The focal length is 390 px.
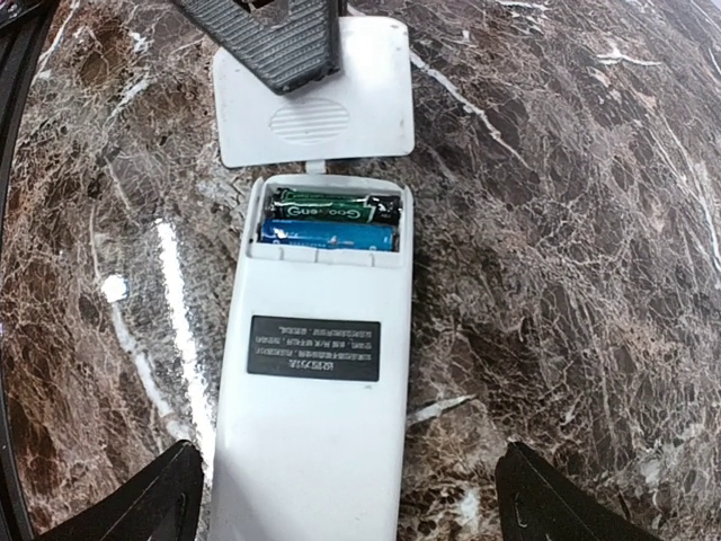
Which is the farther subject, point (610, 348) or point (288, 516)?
point (610, 348)

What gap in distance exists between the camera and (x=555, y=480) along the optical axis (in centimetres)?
6.9

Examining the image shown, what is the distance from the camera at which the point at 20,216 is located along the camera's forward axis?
13.9cm

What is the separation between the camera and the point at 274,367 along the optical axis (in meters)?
0.10

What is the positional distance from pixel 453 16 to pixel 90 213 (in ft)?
0.69

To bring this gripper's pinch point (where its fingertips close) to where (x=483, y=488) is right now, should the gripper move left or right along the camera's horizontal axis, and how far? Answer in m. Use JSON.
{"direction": "right", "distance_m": 0.044}

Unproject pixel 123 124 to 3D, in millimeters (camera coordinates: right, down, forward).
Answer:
(-109, -70, 154)

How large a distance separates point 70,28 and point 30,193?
149mm

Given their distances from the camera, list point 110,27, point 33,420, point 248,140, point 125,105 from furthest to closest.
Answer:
point 110,27 → point 125,105 → point 33,420 → point 248,140

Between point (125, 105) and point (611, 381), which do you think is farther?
point (125, 105)

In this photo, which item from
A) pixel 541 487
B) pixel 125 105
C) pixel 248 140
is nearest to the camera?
pixel 541 487

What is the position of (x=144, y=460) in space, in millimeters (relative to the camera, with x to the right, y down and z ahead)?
(-71, 65, 109)

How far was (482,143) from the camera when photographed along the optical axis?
150mm

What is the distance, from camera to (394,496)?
0.09 meters

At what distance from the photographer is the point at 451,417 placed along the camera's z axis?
116mm

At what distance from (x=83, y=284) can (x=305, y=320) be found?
96 millimetres

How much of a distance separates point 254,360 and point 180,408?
0.04m

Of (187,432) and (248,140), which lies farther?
(187,432)

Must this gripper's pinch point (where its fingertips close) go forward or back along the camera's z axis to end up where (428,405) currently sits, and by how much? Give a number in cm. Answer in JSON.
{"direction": "forward", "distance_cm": 2.4}

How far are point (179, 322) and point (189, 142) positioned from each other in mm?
77

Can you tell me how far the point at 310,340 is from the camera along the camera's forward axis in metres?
0.11

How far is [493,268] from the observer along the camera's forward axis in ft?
0.43

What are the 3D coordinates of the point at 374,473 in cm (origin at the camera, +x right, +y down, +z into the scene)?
(0.7, 5.5, 9.5)

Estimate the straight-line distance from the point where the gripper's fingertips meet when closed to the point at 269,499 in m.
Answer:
0.03

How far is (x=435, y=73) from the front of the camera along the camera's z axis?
163 millimetres

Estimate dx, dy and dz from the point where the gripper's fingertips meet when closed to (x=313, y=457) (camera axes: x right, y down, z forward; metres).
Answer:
(-0.010, -0.002, 0.002)

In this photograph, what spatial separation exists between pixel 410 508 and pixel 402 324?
0.06m
